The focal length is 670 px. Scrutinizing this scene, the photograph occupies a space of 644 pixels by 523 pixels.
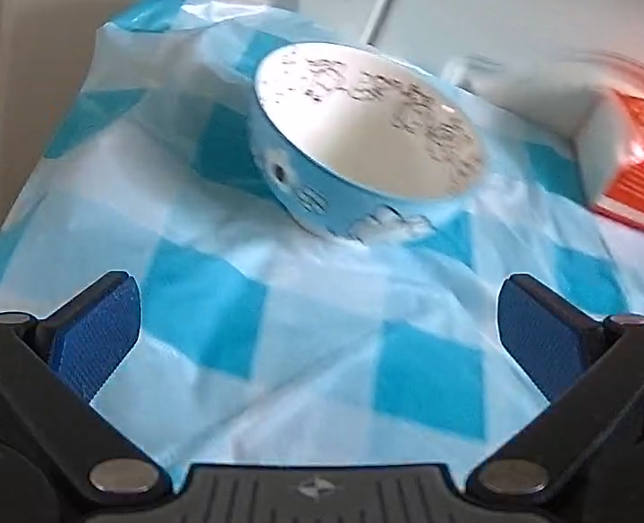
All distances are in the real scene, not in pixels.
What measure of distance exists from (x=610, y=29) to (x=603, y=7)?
18 mm

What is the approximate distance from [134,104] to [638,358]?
0.279 m

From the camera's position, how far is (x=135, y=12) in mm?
370

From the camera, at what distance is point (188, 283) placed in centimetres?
26.7

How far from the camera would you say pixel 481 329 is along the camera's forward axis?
1.038ft

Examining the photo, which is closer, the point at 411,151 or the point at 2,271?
the point at 2,271

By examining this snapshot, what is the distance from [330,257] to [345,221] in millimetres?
41

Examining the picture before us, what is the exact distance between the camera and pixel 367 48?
1.499 ft

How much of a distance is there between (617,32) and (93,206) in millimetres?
371

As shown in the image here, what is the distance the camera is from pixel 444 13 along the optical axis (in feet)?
1.428

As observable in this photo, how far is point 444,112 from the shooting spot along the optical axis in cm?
33.3

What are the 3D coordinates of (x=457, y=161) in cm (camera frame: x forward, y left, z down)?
(31.7, -6.6, -4.8)

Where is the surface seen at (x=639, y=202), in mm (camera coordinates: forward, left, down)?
(415, -214, -32)

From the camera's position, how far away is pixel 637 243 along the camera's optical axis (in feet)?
1.374

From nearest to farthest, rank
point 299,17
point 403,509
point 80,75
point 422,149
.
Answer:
point 403,509, point 422,149, point 299,17, point 80,75

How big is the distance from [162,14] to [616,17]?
31.2cm

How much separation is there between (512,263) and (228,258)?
16.1 centimetres

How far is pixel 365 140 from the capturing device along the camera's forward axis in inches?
13.65

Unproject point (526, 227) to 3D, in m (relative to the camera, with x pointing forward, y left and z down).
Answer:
(0.385, -0.121, -0.018)

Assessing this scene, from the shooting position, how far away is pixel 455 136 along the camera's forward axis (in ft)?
1.072

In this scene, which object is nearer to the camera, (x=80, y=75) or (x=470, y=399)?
(x=470, y=399)

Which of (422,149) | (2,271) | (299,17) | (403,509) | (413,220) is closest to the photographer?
(403,509)

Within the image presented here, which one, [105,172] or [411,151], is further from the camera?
[411,151]
